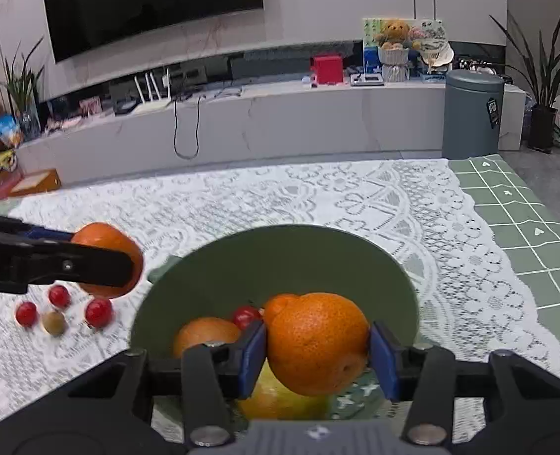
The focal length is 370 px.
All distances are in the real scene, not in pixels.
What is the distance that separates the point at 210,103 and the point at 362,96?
68.1 cm

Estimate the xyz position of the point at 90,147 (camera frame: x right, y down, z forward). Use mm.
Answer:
(-1030, -432, 1797)

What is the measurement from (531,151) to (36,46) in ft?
9.384

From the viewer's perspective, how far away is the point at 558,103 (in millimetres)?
1430

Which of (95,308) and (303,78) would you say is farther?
(303,78)

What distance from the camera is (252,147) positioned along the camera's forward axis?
1.710 metres

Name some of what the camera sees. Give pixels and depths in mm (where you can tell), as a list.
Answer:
- small red fruit (246, 316)
- green checked cloth (538, 225): 397 mm
- desk (236, 200): 553 mm
- grey bin (472, 113): 1270 mm

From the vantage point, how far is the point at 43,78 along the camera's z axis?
1858mm

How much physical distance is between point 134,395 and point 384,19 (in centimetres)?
186.5

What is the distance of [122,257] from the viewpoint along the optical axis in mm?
182

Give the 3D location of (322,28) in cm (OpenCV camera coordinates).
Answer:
(18.4, -96.5, 161.1)

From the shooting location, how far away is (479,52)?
154.7cm

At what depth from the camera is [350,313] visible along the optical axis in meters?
0.135

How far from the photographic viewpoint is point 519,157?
149.6 cm

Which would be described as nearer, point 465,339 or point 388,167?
point 465,339

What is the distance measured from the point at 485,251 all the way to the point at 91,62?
85.38 inches

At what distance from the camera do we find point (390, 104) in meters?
1.520

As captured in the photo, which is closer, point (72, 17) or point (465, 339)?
point (465, 339)
